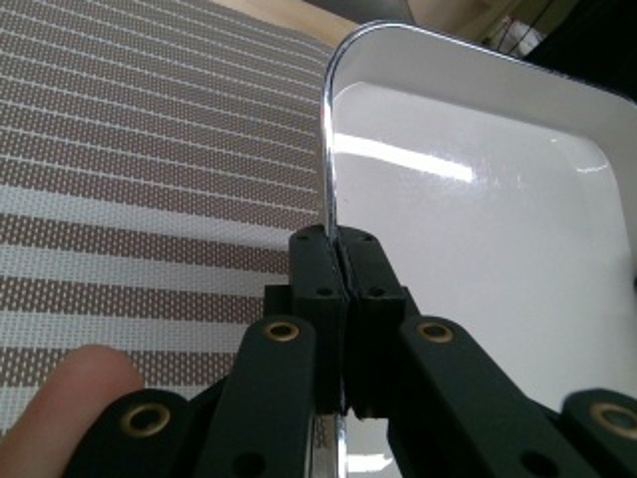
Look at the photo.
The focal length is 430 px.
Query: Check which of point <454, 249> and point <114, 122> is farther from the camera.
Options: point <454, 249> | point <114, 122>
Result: point <114, 122>
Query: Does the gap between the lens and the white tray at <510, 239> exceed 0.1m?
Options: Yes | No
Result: Yes
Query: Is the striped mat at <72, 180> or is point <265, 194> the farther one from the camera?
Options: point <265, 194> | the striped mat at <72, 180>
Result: point <265, 194>
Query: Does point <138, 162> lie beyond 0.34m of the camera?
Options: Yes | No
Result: No
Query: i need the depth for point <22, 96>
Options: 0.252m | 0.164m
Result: 0.164m
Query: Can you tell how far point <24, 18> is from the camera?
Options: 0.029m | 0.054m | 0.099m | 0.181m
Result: 0.181m
